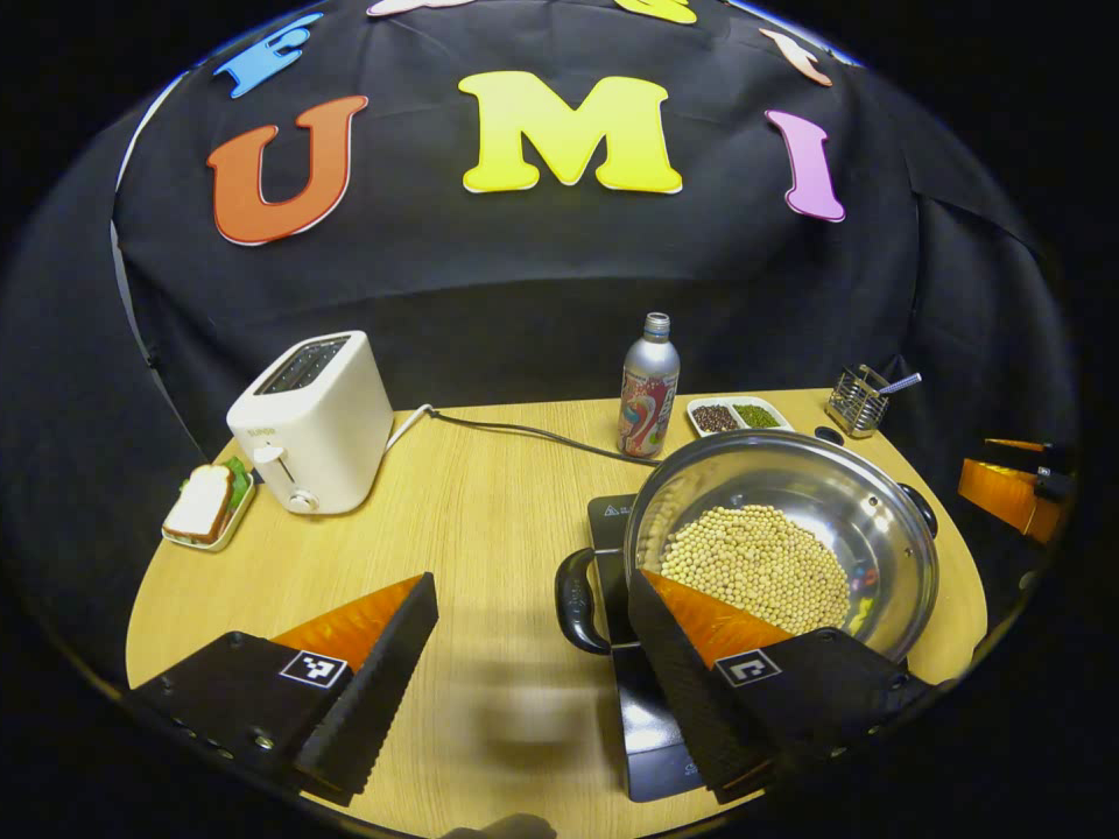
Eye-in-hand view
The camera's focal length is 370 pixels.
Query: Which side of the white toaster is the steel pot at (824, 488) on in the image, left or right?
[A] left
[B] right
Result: B
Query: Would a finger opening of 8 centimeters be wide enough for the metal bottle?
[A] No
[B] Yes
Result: B
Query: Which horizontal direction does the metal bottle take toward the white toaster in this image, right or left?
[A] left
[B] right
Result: A
